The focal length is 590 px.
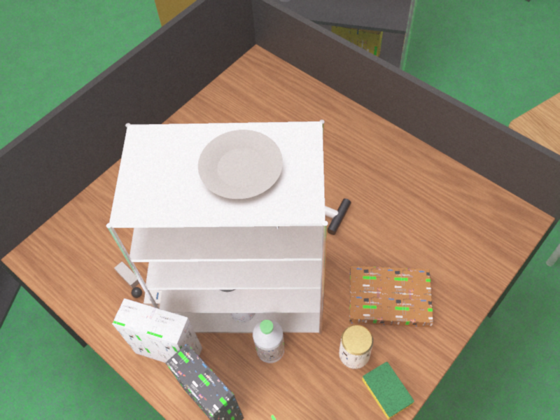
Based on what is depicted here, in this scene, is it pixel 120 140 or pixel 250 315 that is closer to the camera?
pixel 250 315

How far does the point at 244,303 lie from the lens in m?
1.387

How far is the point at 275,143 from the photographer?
1098 mm

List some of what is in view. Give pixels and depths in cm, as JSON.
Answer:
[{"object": "box", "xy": [204, 386], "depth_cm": 121.7}, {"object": "block", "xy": [127, 274], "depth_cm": 157.0}, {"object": "can", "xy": [355, 346], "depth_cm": 135.5}]

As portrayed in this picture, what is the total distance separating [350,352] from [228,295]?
310 mm

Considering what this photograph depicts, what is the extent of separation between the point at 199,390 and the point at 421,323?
1.900 feet

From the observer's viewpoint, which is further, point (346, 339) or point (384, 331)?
point (384, 331)

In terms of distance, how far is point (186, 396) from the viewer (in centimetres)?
142.2

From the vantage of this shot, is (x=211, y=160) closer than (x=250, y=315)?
Yes

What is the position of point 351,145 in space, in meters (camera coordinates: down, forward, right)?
(-0.195, 1.791, 0.214)

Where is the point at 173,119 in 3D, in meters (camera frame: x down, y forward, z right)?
(-0.286, 1.874, -0.337)

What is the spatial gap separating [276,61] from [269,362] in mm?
1021

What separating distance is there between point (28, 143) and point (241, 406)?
2.730 ft

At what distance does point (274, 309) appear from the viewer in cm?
137.6

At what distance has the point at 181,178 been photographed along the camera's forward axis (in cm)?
108.7

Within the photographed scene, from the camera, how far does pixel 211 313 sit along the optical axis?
1.520 metres

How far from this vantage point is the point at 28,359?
224.3 cm

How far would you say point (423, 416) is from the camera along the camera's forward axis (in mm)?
2072
